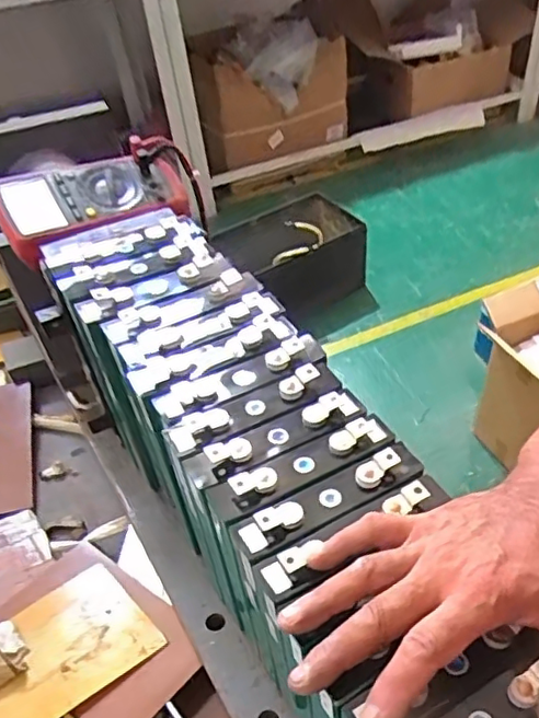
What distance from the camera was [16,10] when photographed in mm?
2138

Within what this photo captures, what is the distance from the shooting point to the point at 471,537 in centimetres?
31.6

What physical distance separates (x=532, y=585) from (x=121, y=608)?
0.471 meters

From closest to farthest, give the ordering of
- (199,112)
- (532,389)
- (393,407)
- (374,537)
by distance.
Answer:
(374,537) < (532,389) < (393,407) < (199,112)

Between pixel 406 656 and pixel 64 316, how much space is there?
47.0cm

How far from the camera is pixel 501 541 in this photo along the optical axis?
30.7cm

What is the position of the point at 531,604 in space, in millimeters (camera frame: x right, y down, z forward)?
(133, 125, 288)

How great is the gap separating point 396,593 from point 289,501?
110 millimetres

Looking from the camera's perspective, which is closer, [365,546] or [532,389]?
[365,546]

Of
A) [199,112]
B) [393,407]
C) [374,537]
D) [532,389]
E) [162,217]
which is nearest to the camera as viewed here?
[374,537]

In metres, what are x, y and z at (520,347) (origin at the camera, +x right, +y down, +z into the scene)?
(0.637, -0.013, 1.587)

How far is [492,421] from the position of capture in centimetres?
159.8

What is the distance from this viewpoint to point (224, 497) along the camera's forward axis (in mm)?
414

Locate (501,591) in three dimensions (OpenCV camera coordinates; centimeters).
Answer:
(11.5, 11.6, 28.5)

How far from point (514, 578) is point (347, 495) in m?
0.137

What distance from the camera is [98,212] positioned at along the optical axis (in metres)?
0.685

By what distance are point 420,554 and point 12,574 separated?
1.721 ft

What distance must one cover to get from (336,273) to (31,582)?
1.647 meters

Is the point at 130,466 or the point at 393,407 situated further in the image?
the point at 393,407

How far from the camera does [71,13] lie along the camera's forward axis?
2271 millimetres

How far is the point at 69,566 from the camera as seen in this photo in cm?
68.6

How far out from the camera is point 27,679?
0.575 m
